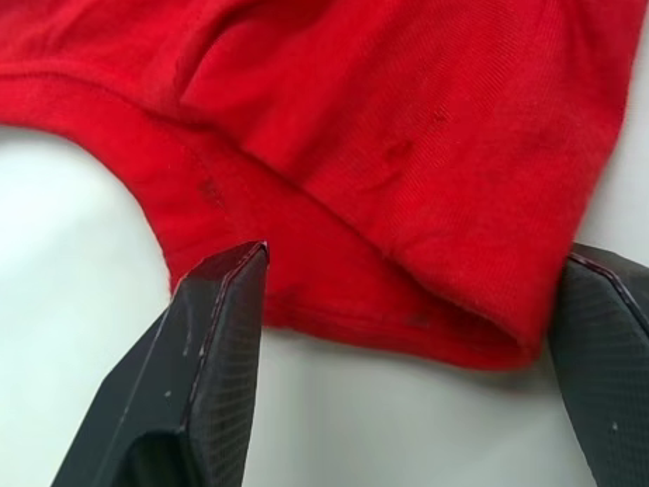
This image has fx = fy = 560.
depth of the spot at pixel (514,271)
(in meters) -> 0.08m
Check if the spot at pixel (283,58) is closer to camera than the spot at pixel (238,473). -> No
Please compute the straight-line distance between the spot at pixel (44,34) and the spot at pixel (461,84). (in meters) -> 0.13m
